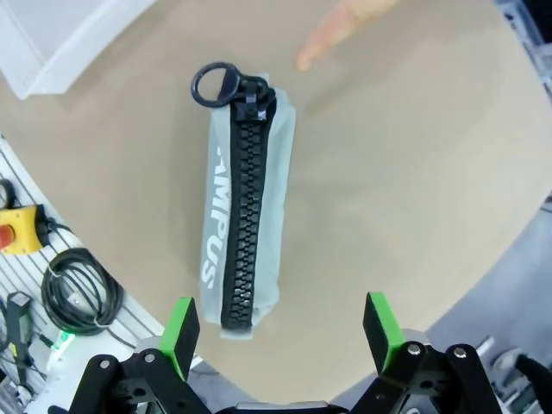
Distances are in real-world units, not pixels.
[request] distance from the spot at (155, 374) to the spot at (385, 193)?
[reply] approximately 291 mm
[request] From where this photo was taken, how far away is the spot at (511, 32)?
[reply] approximately 286 mm
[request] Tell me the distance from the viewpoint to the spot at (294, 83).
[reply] approximately 289 mm
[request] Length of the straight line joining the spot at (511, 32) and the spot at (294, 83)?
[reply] approximately 325 mm
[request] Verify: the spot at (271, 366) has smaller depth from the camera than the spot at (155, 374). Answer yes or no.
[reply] no
